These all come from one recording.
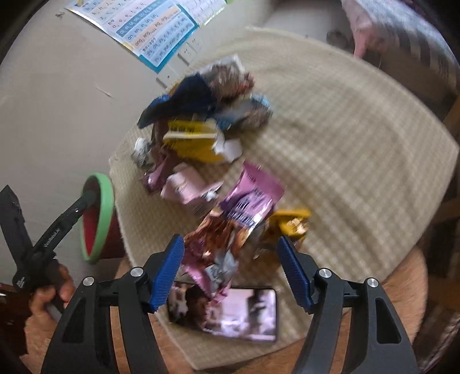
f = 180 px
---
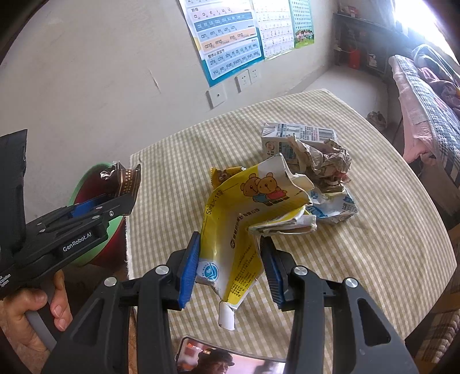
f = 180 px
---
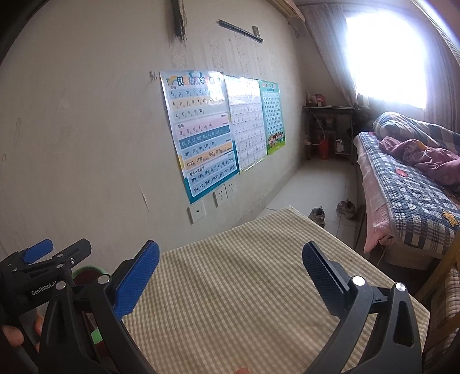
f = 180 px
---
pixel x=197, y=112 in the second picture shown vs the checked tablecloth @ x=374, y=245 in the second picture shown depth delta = 46.9 centimetres.
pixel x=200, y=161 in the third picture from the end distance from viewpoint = 25.0 centimetres.
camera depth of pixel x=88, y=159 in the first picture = 46.5 centimetres.
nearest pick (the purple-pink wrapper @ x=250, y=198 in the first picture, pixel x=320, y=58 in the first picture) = The purple-pink wrapper @ x=250, y=198 in the first picture.
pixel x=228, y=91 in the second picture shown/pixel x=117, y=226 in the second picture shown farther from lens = Pixel x=228, y=91 in the second picture shown.
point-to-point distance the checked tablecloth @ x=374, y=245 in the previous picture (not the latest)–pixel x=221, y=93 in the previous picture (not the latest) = 73.8 centimetres.
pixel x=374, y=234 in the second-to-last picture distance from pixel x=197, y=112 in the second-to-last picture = 68.1 centimetres.
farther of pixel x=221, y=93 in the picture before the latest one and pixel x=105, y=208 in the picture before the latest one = Pixel x=221, y=93 in the picture before the latest one.
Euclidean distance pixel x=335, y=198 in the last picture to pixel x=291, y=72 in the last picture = 141.5 centimetres.
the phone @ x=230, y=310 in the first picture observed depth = 17.0 centimetres.
